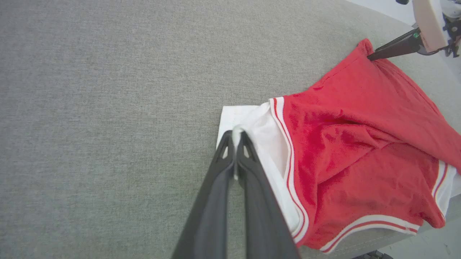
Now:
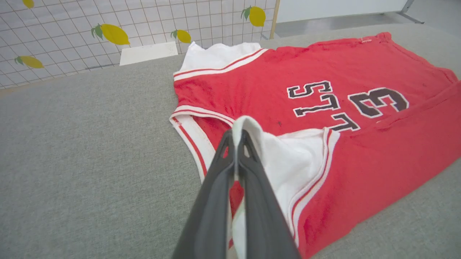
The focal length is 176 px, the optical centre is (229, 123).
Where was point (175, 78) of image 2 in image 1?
out of view
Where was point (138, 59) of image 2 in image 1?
out of view
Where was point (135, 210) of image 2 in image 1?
[101, 29]
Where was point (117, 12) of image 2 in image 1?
out of view
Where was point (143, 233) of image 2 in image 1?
[103, 44]
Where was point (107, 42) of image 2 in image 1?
out of view
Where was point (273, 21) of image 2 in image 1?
out of view
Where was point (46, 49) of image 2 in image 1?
out of view
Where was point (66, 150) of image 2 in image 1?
out of view
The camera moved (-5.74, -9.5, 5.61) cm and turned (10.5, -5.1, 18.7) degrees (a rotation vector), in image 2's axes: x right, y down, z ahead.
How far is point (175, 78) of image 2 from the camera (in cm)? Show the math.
Match in image 1: out of view, so can't triangulate
Estimated depth: about 24.1 cm
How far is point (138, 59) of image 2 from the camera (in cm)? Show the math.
Match in image 1: out of view, so can't triangulate
Estimated depth: about 67.7 cm
